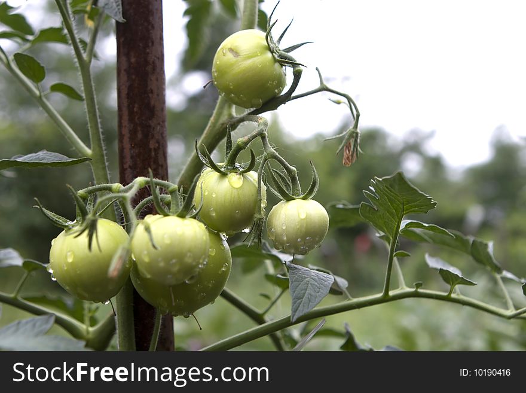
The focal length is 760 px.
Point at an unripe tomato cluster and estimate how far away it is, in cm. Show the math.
Pixel: (219, 200)
Endpoints: (104, 300), (283, 68)
Apparent size = √((283 - 104)² + (300 - 68)²) = 293 px
Real size ≈ 16.7 cm
Distance = focal length × real size / apparent size = 760 × 16.7 / 293 = 43.3 cm
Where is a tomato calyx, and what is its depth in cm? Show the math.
Pixel: (275, 44)
Endpoints: (268, 17), (293, 66)
Apparent size = √((293 - 268)² + (66 - 17)²) = 55 px
Real size ≈ 3.3 cm
Distance = focal length × real size / apparent size = 760 × 3.3 / 55 = 45.6 cm
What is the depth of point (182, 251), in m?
0.396
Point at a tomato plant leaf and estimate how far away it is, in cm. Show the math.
Pixel: (458, 244)
Endpoints: (404, 228), (508, 277)
Apparent size = √((508 - 404)² + (277 - 228)²) = 115 px
Real size ≈ 9.4 cm
Distance = focal length × real size / apparent size = 760 × 9.4 / 115 = 62.1 cm
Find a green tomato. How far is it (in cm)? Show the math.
Pixel: (189, 288)
Endpoints: (149, 302), (231, 263)
Apparent size = √((231 - 149)² + (302 - 263)²) = 91 px
Real size ≈ 5.3 cm
Distance = focal length × real size / apparent size = 760 × 5.3 / 91 = 44.3 cm
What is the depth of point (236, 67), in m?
0.456
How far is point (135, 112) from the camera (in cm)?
51.1
